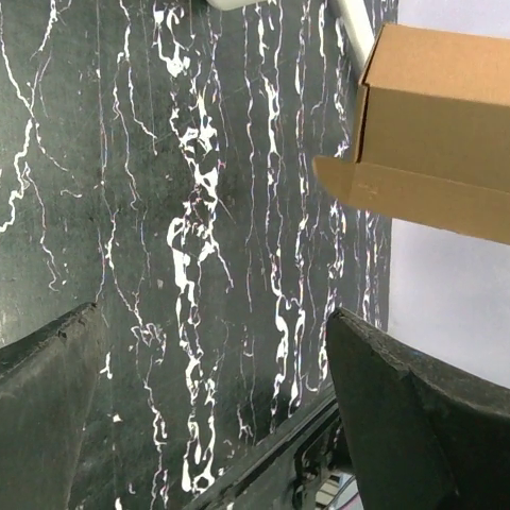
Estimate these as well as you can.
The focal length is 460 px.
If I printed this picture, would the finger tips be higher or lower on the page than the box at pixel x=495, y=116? Lower.
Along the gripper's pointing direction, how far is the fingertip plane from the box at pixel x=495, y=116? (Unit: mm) 152 mm.
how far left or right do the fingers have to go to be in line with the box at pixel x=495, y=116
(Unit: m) 0.163 m to the right.
